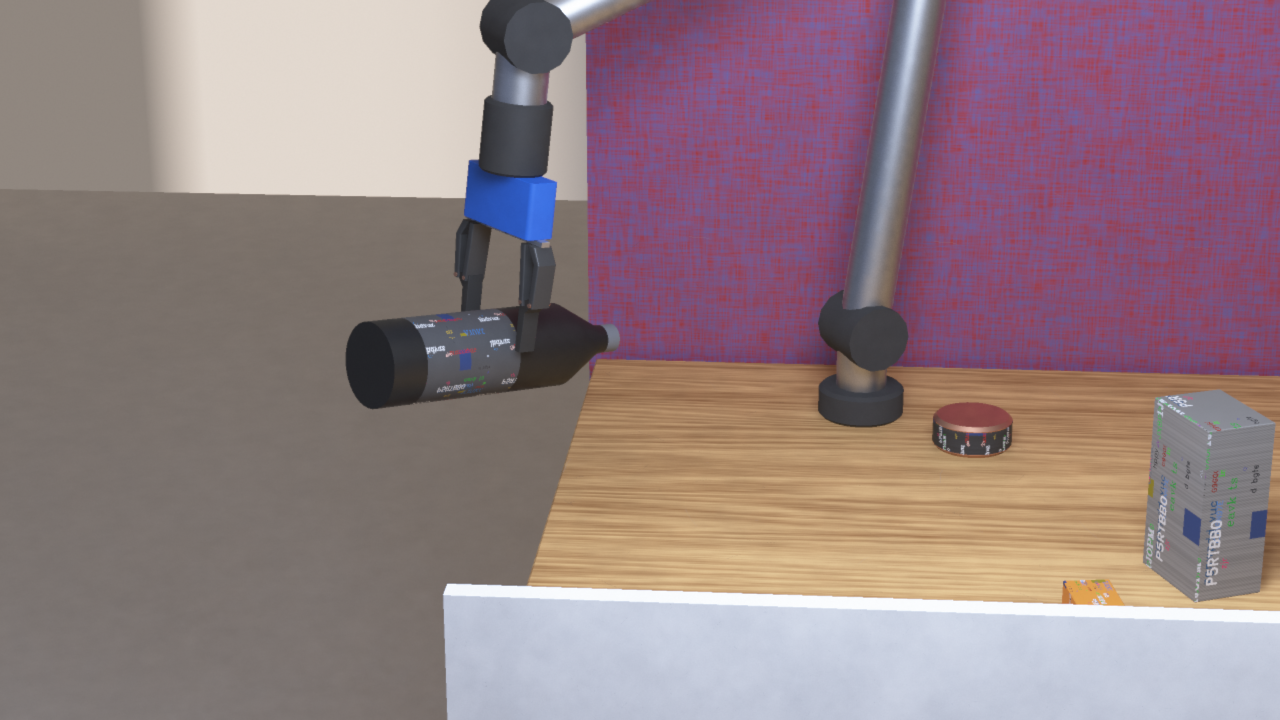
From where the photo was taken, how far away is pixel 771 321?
2779 millimetres

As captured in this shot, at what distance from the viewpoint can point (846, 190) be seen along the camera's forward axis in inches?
107.02

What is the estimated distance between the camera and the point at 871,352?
2.554 m

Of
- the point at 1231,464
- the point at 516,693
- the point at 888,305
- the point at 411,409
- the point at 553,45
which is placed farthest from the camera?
the point at 411,409

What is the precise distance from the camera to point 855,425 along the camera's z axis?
2575 mm

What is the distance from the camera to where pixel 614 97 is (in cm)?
270.5

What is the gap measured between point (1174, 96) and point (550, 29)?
775mm

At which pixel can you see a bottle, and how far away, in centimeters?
(467, 355), 235.1 centimeters

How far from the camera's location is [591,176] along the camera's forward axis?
2739mm

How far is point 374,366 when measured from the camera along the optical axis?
2322 millimetres

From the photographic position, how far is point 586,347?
8.073ft

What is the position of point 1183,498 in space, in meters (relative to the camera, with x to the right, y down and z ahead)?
(0.499, 0.127, 2.150)

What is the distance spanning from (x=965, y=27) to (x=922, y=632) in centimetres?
107.3

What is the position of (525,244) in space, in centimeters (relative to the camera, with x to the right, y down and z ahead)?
(-11.5, -11.6, 235.2)

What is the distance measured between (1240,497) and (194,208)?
5.084 metres

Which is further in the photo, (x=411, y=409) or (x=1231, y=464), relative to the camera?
(x=411, y=409)

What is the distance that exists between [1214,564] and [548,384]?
2.336 feet

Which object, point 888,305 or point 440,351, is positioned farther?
point 888,305
